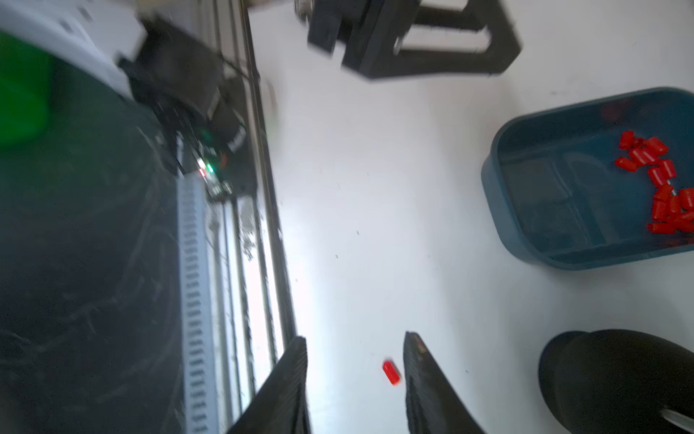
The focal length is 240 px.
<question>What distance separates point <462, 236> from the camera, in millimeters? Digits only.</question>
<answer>316</answer>
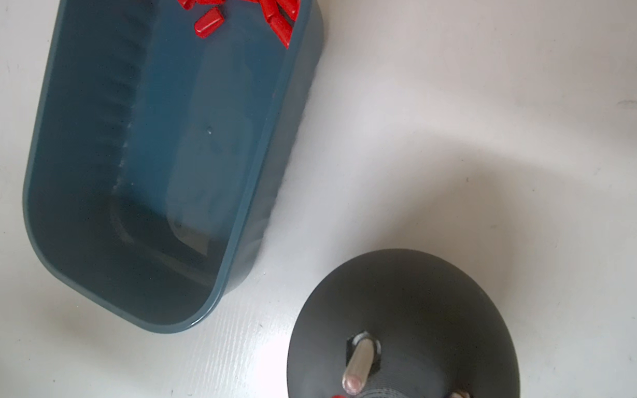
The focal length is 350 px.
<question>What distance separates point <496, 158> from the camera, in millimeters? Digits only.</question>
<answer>227</answer>
